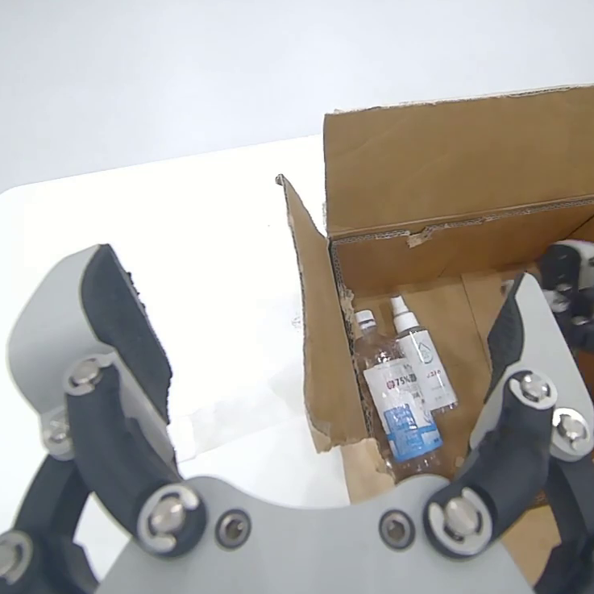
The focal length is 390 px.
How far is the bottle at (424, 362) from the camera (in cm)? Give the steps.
Real size: about 13.8 cm
Edges: (395, 296), (446, 412)
Size in the image = sqrt((446 - 395)^2 + (412 - 296)^2) = 127 px
Distance from the camera = focal length * real size / size in the image = 390 * 13.8 / 127 = 42.4 cm
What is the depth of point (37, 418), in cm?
42.0
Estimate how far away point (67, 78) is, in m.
1.441
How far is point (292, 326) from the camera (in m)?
0.475
